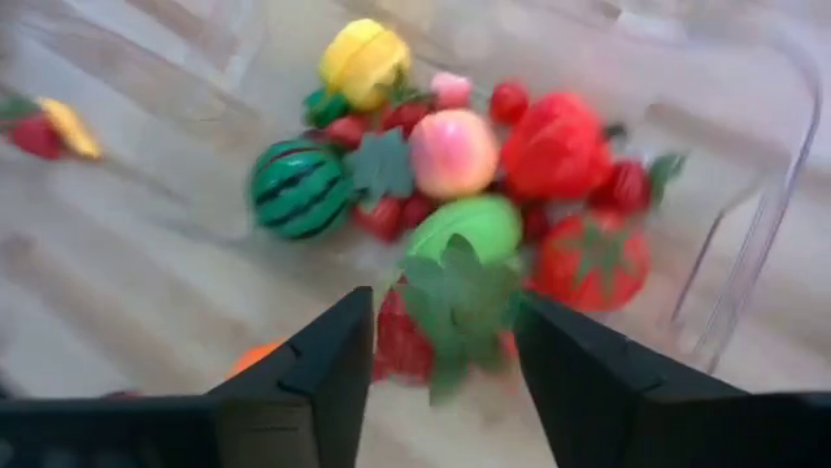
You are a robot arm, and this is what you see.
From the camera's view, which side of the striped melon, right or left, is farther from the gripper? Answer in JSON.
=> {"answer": "left"}
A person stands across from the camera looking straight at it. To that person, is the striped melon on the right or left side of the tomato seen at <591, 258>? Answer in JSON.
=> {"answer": "right"}
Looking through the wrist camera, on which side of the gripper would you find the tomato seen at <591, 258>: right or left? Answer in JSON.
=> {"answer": "right"}
